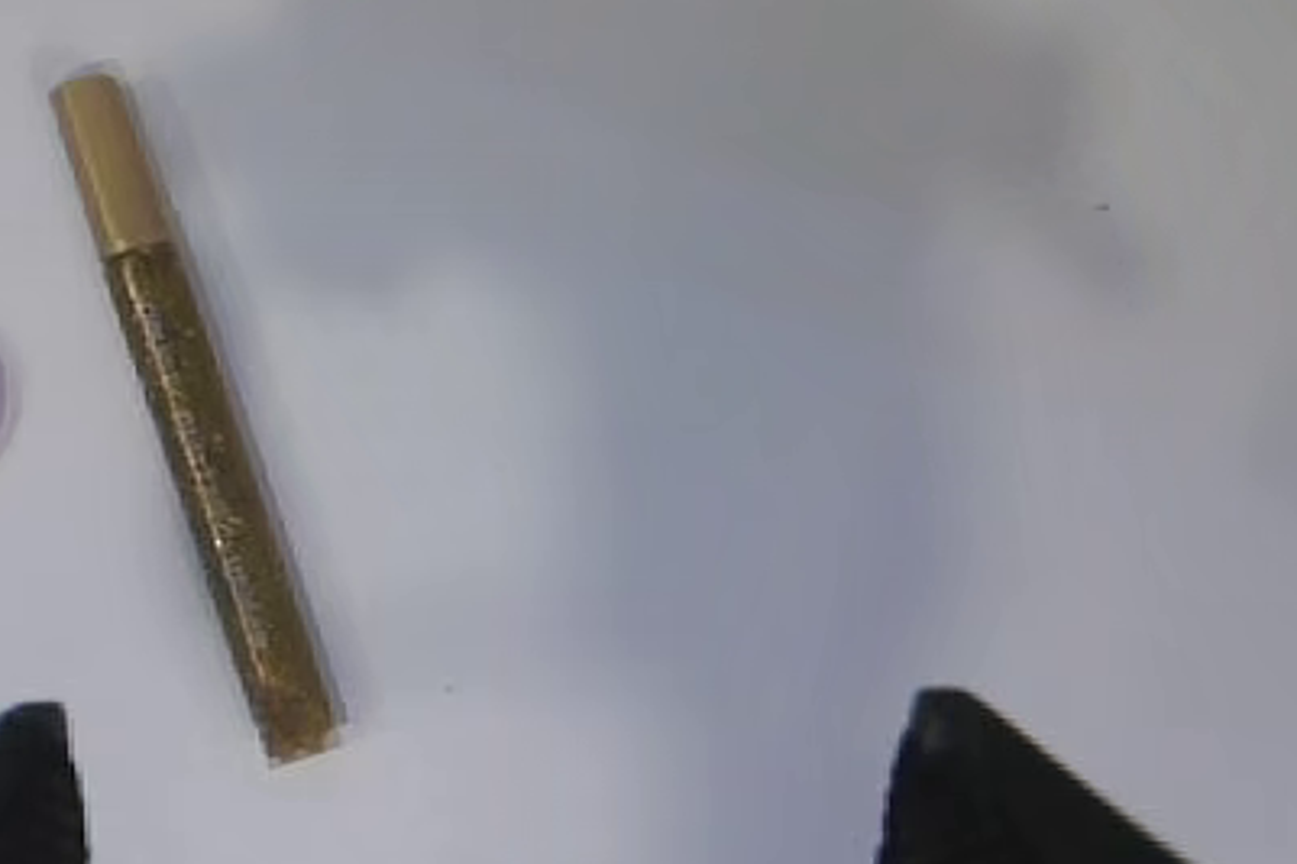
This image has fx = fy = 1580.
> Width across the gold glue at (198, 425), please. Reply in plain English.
I'd estimate 1.5 centimeters.
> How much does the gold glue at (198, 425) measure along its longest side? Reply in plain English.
close to 13.0 centimeters
